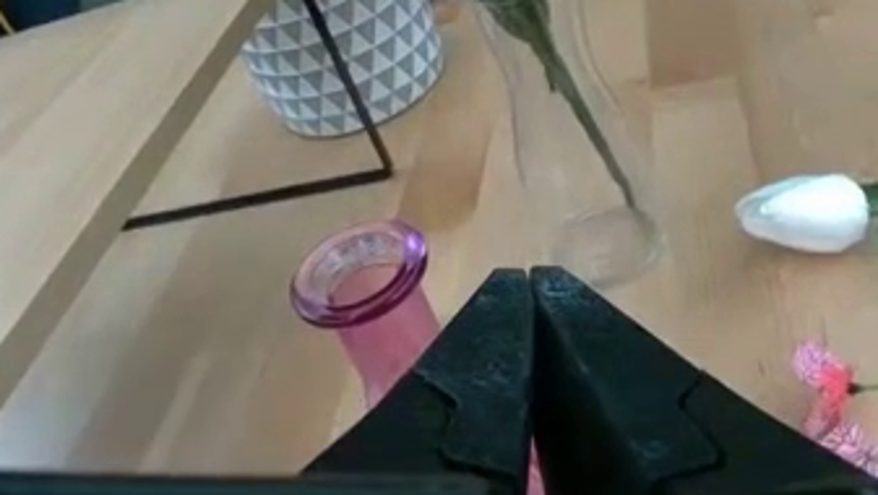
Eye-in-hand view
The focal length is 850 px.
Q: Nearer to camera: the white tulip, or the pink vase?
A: The pink vase.
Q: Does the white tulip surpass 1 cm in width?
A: Yep.
